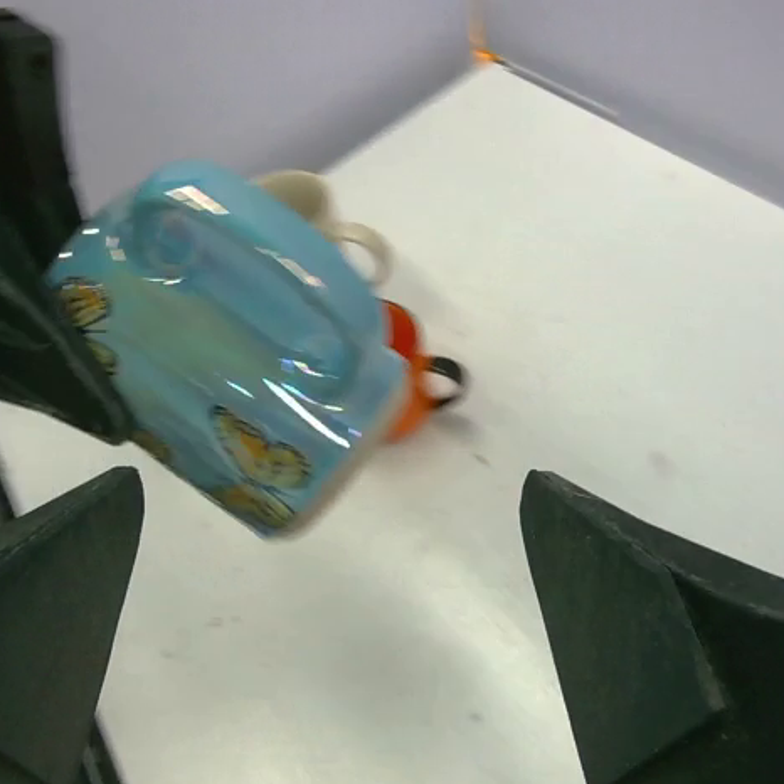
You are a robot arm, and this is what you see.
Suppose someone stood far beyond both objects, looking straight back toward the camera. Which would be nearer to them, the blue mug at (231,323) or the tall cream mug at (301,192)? The tall cream mug
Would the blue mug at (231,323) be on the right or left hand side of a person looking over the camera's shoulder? Left
